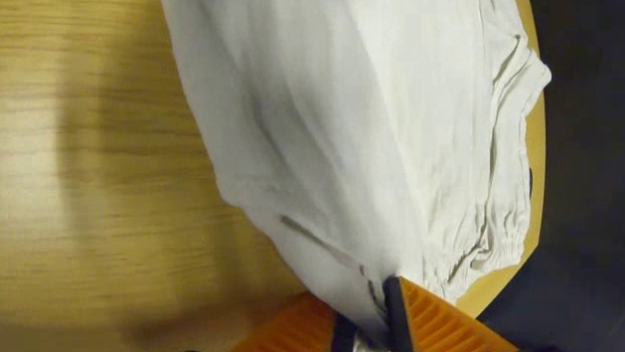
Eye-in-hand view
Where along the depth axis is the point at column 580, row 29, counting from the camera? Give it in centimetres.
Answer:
31.0 cm
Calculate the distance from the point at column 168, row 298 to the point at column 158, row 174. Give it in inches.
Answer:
2.1 in
